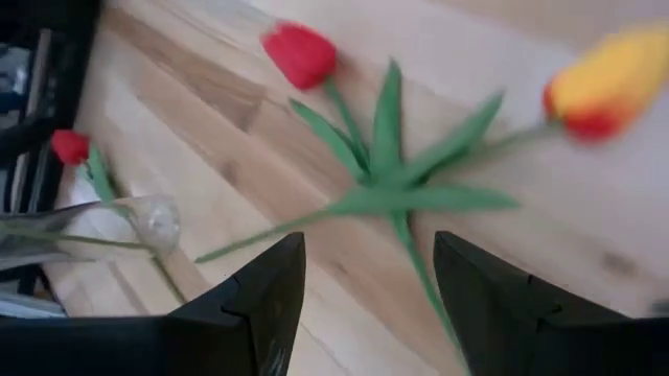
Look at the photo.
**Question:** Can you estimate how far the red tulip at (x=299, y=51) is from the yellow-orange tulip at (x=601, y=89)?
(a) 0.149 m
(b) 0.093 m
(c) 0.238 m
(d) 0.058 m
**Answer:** (a) 0.149 m

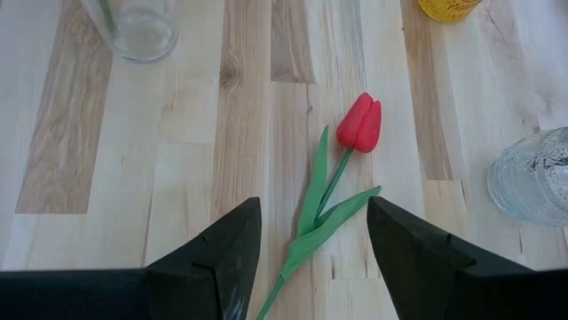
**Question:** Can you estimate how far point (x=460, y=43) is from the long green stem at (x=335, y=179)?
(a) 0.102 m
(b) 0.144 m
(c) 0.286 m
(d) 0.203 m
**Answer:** (d) 0.203 m

